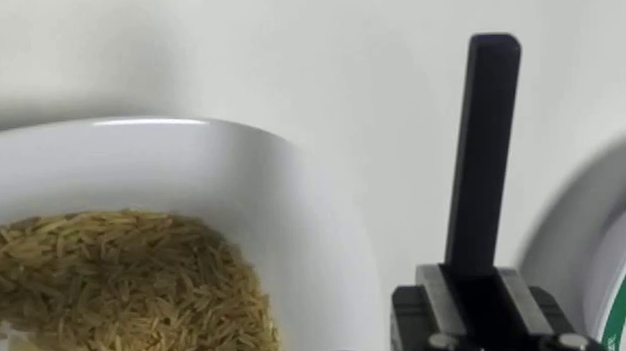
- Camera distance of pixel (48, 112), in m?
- 0.209 m
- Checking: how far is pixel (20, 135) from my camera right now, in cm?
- 18.5 cm
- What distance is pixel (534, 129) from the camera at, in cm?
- 32.3 cm
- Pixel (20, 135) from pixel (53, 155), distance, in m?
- 0.011 m
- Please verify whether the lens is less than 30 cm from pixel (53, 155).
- yes
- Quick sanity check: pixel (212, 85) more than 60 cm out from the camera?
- no
